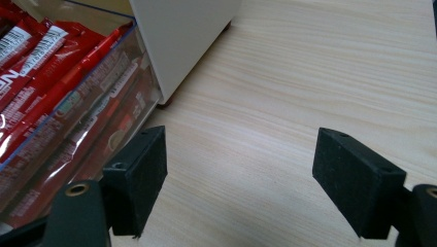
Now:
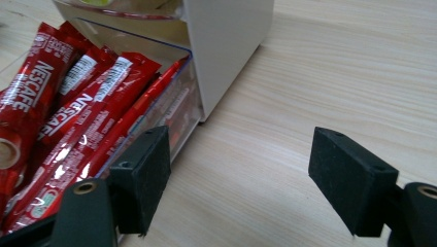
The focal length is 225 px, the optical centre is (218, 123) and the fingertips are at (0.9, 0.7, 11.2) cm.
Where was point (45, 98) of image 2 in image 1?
out of view
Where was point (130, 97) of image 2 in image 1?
[63, 71]
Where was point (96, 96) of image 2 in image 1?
[21, 70]
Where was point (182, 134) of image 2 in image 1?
[137, 117]
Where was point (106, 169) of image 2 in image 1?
[21, 153]
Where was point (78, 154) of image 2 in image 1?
out of view
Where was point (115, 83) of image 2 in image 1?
[45, 56]
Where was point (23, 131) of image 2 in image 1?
out of view
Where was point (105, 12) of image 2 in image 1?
out of view
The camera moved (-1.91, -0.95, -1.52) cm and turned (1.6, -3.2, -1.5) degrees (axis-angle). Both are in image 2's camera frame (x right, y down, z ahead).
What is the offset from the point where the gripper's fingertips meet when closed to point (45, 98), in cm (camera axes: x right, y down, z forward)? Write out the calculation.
Same point in image 1: out of view, so can't triangulate
Estimated depth ≈ 13.1 cm
Right of the camera = (x - centre x) · depth / focal length = (45 - 218) · 13.1 / 225 = -10.1 cm
Down from the camera = (y - centre y) · depth / focal length = (98 - 123) · 13.1 / 225 = -1.5 cm
Offset = (right, down, depth) - fingertips = (-10.1, -1.5, 13.1) - (0.9, 0.7, 11.2) = (-11.0, -2.2, 1.9) cm
Between the fingers? no
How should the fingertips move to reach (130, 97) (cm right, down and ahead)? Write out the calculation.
Same point in image 1: (63, 71)
Lens distortion: small
Without the rotation = (63, 71) rotated by (-1.6, 3.2, 1.5) degrees = (83, 76)
Parallax in x = 83 - 130 = -47 px
Pixels from centre = 83 - 218 = -135 px
Depth = (focal length · move right - pixels from centre · move ahead) / parallax = (225 · (-1.91) - (-135) · (-1.52)) / (-47) = (-429.75 - 205.2) / (-47) = -634.95 / (-47) = 13.5 cm
Right of the camera = (x - centre x) · depth / focal length = (130 - 218) · 13.5 / 225 = -5.3 cm
Down from the camera = (y - centre y) · depth / focal length = (97 - 123) · 13.5 / 225 = -1.6 cm
Offset = (right, down, depth) - fingertips = (-5.3, -1.6, 13.5) - (0.9, 0.7, 11.2) = (-6.2, -2.3, 2.3) cm
Between the fingers? no
